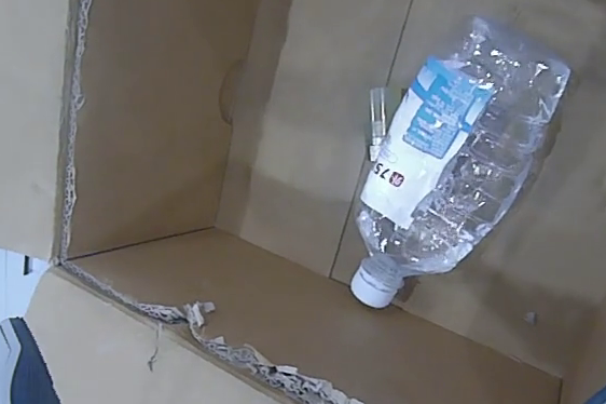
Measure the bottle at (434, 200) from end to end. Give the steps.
Actual size ≈ 18.8 cm
Edges: (382, 307), (518, 34)
Apparent size = √((518 − 382)² + (307 − 34)²) = 305 px
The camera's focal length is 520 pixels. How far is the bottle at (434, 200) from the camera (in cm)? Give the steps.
Depth = focal length × actual size / apparent size = 520 × 18.8 / 305 = 32.1 cm
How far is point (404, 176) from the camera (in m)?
0.313
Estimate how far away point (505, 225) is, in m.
0.333
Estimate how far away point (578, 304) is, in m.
0.321
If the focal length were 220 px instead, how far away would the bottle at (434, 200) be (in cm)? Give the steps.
Depth = focal length × actual size / apparent size = 220 × 18.8 / 305 = 13.6 cm
